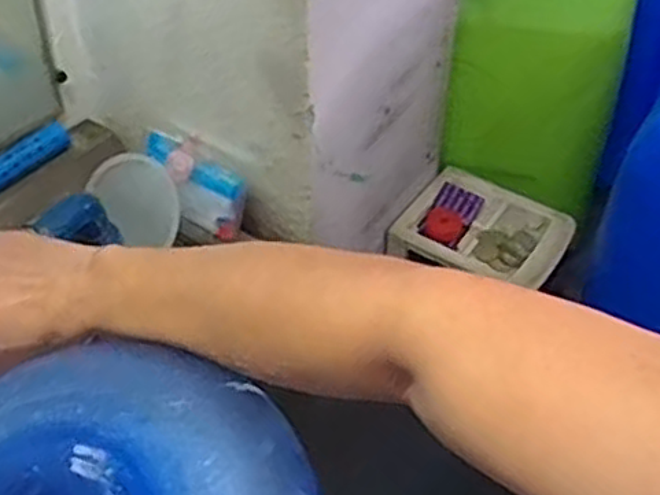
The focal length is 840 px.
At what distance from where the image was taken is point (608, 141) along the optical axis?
35.84 inches

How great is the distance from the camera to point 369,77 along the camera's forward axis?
0.711m

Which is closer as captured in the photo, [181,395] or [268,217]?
[181,395]

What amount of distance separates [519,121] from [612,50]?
0.399 ft

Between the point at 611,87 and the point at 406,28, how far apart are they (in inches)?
10.51

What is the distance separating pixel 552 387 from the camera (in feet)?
1.057

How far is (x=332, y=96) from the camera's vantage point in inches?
25.88

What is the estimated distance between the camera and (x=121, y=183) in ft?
2.460

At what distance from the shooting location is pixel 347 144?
72.8 cm

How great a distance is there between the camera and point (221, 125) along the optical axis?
72.4 centimetres

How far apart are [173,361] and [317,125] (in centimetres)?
27.2

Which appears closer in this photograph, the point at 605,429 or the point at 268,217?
the point at 605,429

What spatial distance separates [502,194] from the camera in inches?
36.65

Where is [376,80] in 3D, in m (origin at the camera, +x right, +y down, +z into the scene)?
(0.041, -0.147, 0.726)

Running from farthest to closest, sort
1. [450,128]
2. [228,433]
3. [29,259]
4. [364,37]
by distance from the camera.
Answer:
[450,128], [364,37], [29,259], [228,433]

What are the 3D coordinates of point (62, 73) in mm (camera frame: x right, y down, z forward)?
(-243, -159, 758)

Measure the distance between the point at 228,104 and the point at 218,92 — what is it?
0.013 m

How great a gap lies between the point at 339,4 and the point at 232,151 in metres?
0.180

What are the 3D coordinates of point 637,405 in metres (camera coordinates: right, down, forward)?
(0.105, 0.053, 0.291)

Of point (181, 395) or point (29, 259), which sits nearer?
point (181, 395)

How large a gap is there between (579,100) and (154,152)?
449 mm

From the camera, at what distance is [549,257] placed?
868mm

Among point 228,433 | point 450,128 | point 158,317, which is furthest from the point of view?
point 450,128
